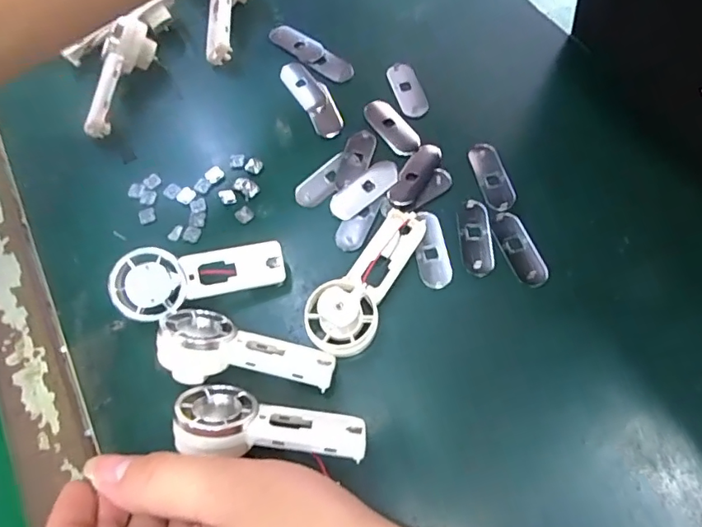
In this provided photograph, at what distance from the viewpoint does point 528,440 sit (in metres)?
0.273

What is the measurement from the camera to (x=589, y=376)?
283 mm

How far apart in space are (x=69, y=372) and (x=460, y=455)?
8.87 inches

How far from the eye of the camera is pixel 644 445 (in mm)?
263

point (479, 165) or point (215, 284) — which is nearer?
point (215, 284)

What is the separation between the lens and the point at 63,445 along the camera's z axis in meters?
0.274

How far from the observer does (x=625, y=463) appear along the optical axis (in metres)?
0.261

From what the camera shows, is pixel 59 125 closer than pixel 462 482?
No

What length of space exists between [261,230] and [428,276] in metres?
0.109

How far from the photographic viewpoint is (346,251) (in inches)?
12.29

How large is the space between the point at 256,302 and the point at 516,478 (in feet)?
0.557

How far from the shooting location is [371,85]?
0.371 meters

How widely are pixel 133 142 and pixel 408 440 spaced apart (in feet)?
0.898

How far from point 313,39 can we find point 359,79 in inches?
2.27

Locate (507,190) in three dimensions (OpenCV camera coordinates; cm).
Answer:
(9.9, -4.6, 32.0)

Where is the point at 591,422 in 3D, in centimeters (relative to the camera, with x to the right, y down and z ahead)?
(13.1, 8.6, 27.4)

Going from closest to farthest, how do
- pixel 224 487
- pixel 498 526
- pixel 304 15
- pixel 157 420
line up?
pixel 224 487 < pixel 498 526 < pixel 157 420 < pixel 304 15

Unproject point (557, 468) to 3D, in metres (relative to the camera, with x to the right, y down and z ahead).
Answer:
(0.108, 0.108, 0.265)

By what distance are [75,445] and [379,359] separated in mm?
172

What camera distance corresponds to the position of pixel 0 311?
1.021 feet

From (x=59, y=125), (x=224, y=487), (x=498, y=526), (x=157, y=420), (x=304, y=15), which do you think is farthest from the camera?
(x=304, y=15)

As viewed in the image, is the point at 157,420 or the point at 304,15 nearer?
the point at 157,420

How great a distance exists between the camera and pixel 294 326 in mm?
289
